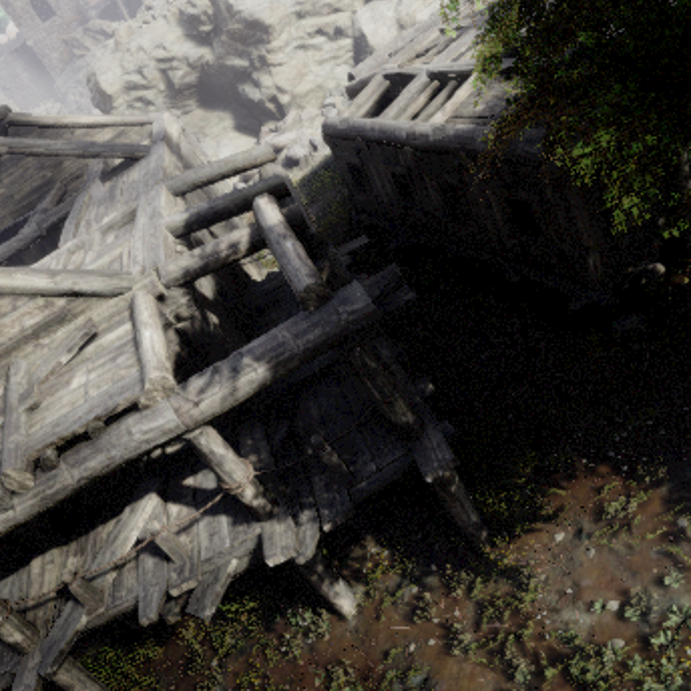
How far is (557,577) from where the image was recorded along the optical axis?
9367 millimetres

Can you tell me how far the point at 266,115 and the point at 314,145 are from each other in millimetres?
4842

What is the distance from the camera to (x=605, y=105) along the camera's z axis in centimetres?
685

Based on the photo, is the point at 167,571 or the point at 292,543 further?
the point at 167,571

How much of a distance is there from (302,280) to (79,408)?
3500mm

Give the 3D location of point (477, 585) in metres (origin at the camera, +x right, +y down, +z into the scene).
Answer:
(1.93, 3.65, 9.77)

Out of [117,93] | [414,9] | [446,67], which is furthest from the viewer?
[117,93]

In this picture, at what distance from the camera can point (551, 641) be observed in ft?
28.8

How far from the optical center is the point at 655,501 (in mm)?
9562

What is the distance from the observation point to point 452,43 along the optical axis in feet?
57.1

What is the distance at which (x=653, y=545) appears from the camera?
905cm

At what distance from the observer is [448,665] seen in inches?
360

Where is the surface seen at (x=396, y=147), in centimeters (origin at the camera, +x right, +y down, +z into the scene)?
(109, -457, 1542)

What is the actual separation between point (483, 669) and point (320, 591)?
2642 millimetres

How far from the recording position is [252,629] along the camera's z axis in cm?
1100

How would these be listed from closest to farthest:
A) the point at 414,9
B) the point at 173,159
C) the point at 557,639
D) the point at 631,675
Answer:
the point at 631,675 < the point at 557,639 < the point at 173,159 < the point at 414,9

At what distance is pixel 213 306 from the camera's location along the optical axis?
11515 mm

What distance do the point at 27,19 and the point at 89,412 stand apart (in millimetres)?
66528

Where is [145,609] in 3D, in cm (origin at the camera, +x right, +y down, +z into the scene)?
(-291, 382, 885)

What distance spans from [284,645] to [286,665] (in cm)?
36

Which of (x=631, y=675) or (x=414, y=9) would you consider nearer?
(x=631, y=675)

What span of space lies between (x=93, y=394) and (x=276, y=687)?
5.58m

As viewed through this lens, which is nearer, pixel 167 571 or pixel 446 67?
pixel 167 571
